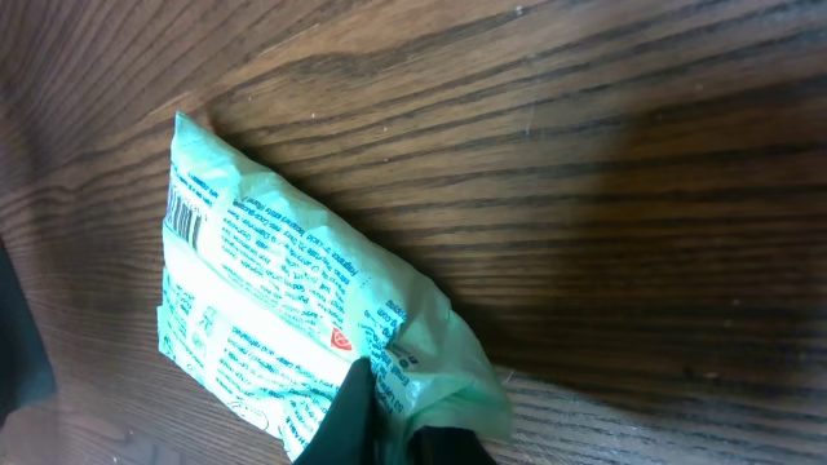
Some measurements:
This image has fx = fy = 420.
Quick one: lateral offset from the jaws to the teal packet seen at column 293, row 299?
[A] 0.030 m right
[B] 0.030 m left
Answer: [B] 0.030 m left
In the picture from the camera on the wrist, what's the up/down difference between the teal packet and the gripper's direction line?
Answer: 0.009 m up
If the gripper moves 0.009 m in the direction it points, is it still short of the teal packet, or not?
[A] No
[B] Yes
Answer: [B] Yes
